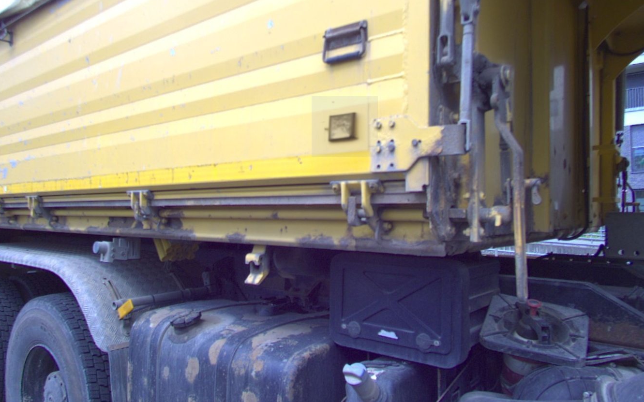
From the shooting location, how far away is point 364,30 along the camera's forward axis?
123 centimetres

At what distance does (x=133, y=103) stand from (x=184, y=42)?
28 cm

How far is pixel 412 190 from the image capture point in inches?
47.5

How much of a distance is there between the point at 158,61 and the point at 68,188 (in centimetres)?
105

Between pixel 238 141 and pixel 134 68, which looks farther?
pixel 238 141

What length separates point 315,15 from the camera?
51.7 inches

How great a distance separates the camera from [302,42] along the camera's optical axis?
1.39 meters

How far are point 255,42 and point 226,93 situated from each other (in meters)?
0.44

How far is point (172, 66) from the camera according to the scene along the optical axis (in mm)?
1591

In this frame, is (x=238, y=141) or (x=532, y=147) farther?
(x=238, y=141)

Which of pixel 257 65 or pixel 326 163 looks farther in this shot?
pixel 326 163

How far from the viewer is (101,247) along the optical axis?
268 cm

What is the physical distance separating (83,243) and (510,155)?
2520 mm

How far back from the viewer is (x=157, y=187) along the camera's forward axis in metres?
1.58

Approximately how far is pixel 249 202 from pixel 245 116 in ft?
1.39

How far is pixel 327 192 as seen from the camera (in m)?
1.42

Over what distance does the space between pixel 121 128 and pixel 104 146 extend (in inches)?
4.9

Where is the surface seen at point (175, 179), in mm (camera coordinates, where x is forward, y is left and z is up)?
(1855, 575, 84)

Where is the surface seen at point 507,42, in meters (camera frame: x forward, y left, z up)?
(1.33, -0.49, 0.41)

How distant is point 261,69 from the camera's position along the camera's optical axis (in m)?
1.45

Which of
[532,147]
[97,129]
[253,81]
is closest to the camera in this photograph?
[532,147]

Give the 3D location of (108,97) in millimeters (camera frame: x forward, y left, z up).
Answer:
(1629, 743, 351)

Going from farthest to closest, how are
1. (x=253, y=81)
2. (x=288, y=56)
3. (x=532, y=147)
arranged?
(x=253, y=81) > (x=288, y=56) > (x=532, y=147)
